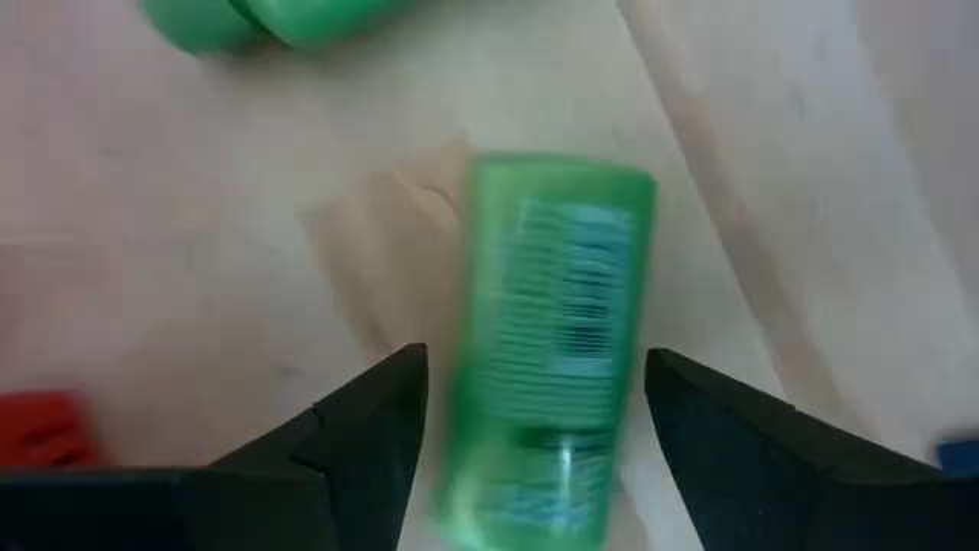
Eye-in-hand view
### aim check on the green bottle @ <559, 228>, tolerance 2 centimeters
No.

